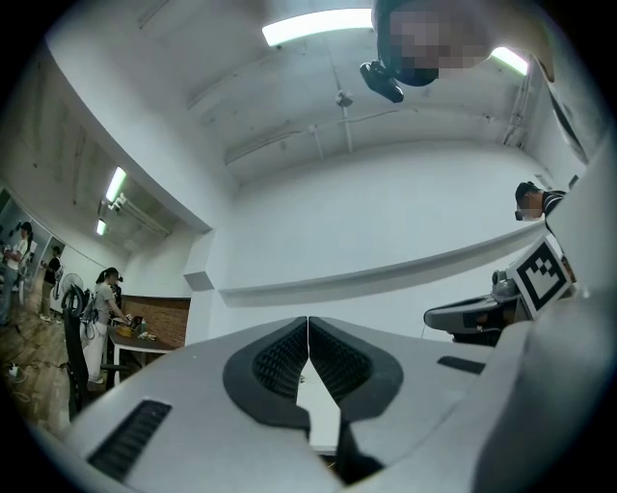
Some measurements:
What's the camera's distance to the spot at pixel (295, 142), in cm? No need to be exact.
168 centimeters
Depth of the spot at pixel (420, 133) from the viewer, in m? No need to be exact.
1.38 meters
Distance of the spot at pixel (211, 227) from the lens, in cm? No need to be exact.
150 centimeters
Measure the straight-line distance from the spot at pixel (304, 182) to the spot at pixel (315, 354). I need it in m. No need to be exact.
1.79 meters
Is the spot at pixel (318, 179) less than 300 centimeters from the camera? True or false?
true
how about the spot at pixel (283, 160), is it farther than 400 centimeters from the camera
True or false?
false
